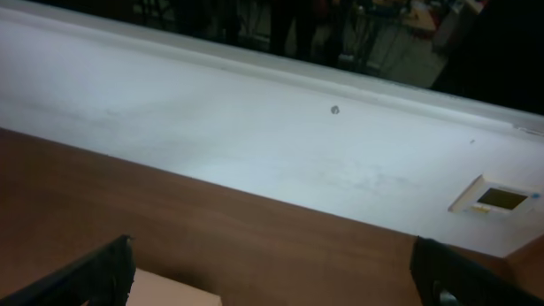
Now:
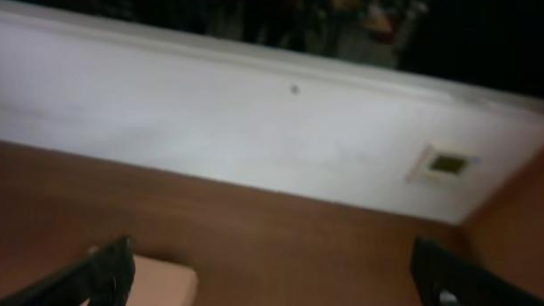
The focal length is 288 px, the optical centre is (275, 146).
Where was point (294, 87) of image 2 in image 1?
[333, 107]
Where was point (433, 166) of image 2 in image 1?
[483, 199]
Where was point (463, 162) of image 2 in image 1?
[518, 197]
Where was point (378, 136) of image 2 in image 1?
[422, 163]
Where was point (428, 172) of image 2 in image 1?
[476, 205]
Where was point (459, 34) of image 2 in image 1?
[532, 57]
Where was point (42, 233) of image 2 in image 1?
[74, 238]
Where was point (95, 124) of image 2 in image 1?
[128, 130]
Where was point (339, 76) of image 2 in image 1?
[384, 99]
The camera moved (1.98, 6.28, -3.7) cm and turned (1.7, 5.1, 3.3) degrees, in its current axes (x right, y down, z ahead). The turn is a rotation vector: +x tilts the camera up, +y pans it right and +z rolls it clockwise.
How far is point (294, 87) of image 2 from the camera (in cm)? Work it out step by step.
Same point in image 1: (333, 107)
Lens distortion: small
With the camera's turn undone = (333, 107) rotated by (-1.7, -5.1, -3.3) degrees = (305, 114)
Shift in y = 114 − 87 = 27 px
Pixels from centre = 114 − 146 = -32 px
Depth = (focal length × move down − pixels from centre × move ahead) ÷ shift = (288 × 6.28 − (-32) × (-3.7)) ÷ 27 = (1808.64 − 118.4) ÷ 27 = 1690.24 ÷ 27 = 62.6 cm
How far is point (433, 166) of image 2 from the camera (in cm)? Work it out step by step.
Same point in image 1: (483, 199)
Lens distortion: small
With the camera's turn undone = (483, 199) rotated by (-1.7, -5.1, -3.3) degrees = (450, 194)
Shift in y = 194 − 166 = 28 px
Pixels from centre = 194 − 146 = 48 px
Depth = (focal length × move down − pixels from centre × move ahead) ÷ shift = (288 × 6.28 − 48 × (-3.7)) ÷ 28 = (1808.64 − (-177.6)) ÷ 28 = 1986.24 ÷ 28 = 70.9 cm
